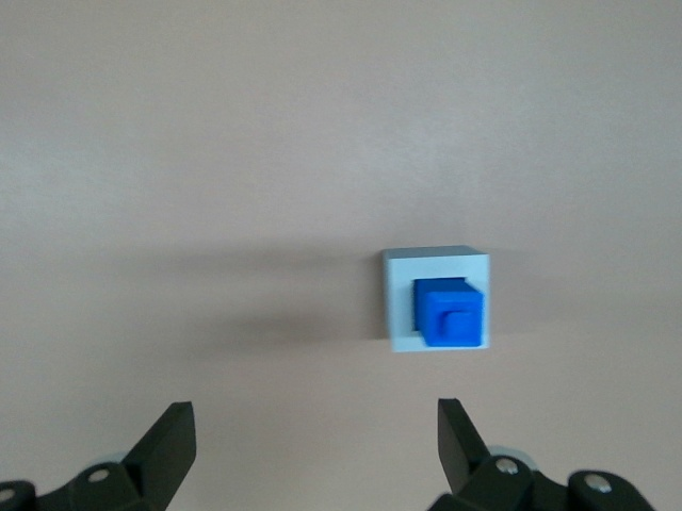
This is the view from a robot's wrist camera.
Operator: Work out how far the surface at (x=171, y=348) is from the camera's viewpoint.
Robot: 18.7 in.
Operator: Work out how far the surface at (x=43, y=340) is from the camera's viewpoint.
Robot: 18.8 in.
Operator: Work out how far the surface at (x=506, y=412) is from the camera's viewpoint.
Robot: 18.9 in.
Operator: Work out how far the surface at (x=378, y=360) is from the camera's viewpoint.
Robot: 18.7 in.
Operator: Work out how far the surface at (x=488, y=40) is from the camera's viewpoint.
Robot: 16.7 in.
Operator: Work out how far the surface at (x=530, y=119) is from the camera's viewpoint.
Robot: 17.1 in.
